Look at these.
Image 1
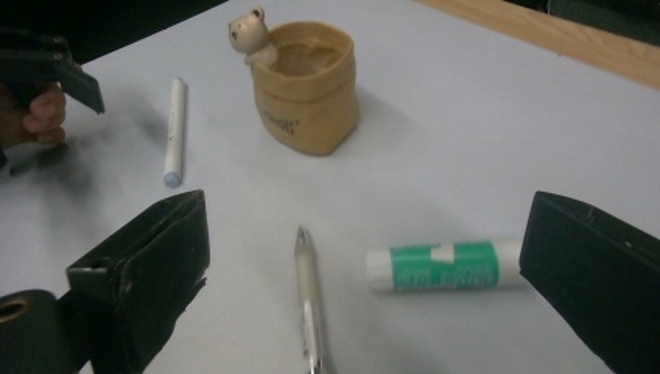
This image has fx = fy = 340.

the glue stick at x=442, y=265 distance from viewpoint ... 18.4 cm
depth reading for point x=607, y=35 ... 35.5 cm
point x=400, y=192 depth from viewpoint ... 24.6 cm
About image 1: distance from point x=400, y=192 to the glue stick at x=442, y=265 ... 7.4 cm
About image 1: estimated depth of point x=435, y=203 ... 23.6 cm
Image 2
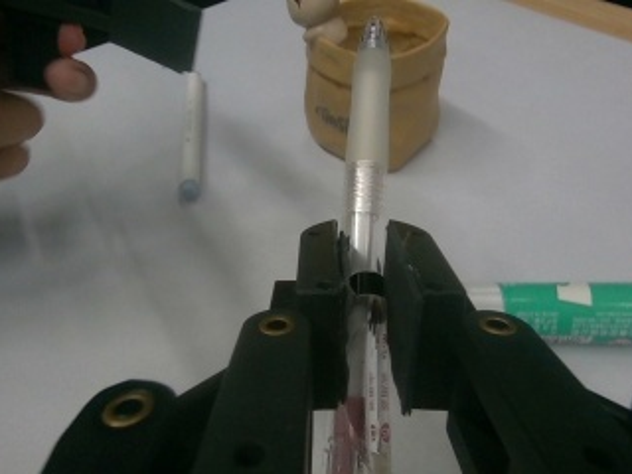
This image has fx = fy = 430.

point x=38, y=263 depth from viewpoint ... 25.0 cm
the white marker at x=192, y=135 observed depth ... 30.0 cm
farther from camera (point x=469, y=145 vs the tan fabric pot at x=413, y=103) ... Point x=469, y=145
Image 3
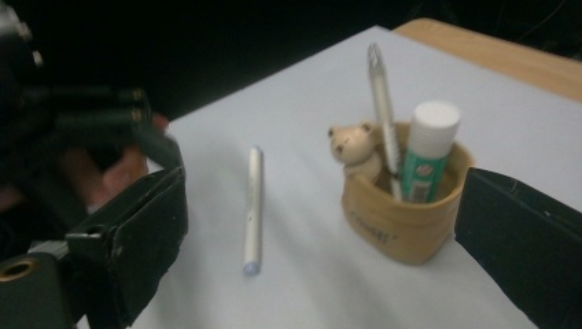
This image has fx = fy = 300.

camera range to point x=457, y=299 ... 19.7 cm
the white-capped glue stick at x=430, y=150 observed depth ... 17.6 cm
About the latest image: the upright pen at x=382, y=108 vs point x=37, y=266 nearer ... Point x=37, y=266
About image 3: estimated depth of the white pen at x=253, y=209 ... 27.7 cm
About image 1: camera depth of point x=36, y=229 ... 26.8 cm
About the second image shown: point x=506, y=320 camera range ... 6.9 cm
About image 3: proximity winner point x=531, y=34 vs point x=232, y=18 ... Point x=232, y=18
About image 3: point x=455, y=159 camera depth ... 19.1 cm
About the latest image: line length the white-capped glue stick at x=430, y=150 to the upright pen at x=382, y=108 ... 4.4 cm
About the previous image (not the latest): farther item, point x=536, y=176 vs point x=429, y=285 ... Point x=536, y=176
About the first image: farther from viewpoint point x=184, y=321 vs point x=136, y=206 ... Point x=136, y=206
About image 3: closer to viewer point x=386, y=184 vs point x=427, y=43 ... Point x=386, y=184
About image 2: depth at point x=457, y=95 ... 31.0 cm
